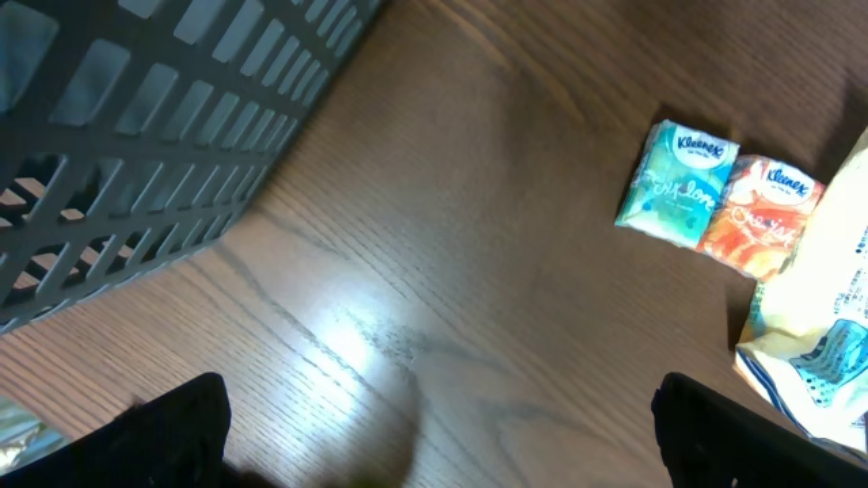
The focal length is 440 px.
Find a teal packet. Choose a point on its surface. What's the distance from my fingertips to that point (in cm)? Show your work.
Where the fingertips would meet: pixel (433, 400), depth ≈ 9.5 cm
Teal packet: pixel (688, 157), depth ≈ 28.4 cm
Ahead = object depth − fingertip depth = 28.4 − 9.5 = 18.9 cm
Right of the fingertips ≈ 16.3 cm
Down from the fingertips ≈ -9.0 cm
Total distance = √(ahead² + right² + down²) = √(18.9² + 16.3² + (-9.0)²) = 26.5 cm
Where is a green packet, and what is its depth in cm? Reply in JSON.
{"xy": [31, 439], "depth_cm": 36.7}
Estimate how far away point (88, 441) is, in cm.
6.4
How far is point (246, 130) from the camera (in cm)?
22.3
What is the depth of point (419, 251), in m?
0.33
